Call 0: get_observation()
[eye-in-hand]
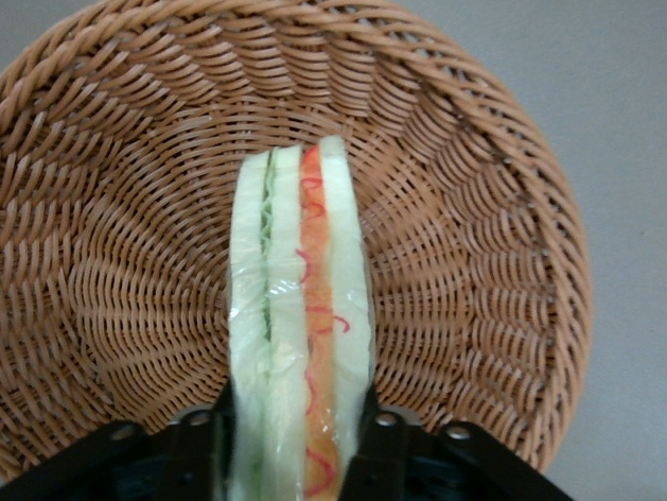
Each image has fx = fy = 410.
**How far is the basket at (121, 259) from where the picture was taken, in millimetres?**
219

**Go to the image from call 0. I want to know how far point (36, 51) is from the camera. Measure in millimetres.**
161

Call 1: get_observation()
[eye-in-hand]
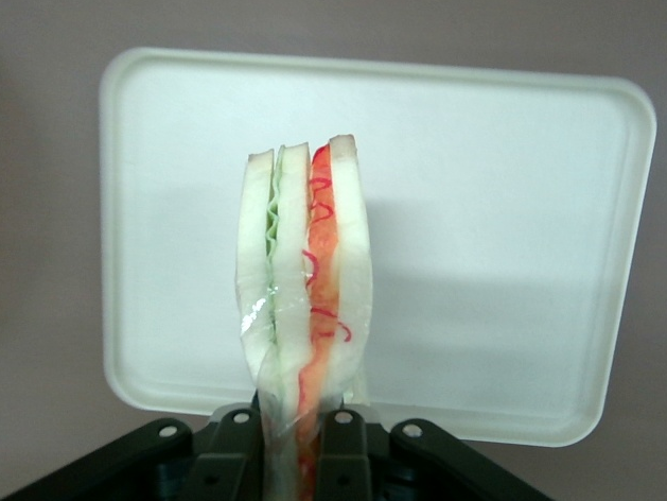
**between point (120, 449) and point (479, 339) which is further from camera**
point (479, 339)

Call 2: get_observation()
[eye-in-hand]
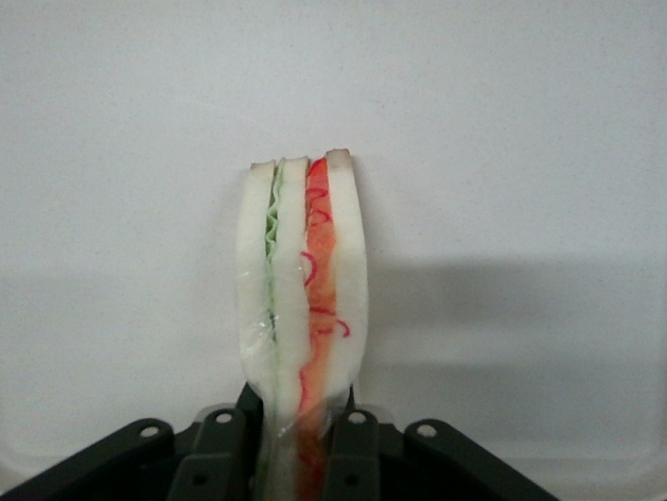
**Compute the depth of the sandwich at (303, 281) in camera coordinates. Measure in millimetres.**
138

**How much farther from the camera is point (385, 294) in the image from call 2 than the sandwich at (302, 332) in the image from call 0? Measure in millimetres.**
67

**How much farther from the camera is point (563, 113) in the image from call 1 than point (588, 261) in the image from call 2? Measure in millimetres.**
90

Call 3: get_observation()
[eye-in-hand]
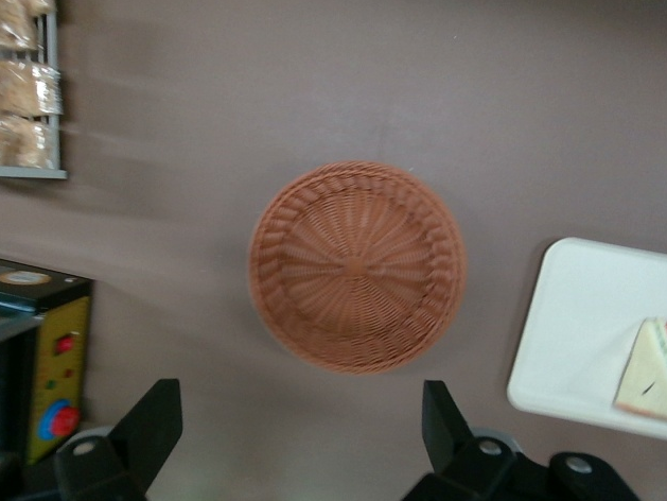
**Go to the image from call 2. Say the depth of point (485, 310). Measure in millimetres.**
201

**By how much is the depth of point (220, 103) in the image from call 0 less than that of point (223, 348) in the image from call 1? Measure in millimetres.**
120

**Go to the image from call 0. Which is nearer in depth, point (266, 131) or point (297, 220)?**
point (297, 220)

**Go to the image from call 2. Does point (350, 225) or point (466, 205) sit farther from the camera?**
point (466, 205)

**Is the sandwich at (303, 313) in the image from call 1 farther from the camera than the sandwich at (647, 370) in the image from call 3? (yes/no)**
no

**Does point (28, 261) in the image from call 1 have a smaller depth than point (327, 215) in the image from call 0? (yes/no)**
no

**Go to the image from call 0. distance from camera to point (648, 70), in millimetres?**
205

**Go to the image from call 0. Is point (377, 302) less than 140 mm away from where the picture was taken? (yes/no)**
no

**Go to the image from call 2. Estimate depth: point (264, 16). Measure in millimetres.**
190

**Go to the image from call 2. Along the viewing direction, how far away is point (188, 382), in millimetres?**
217

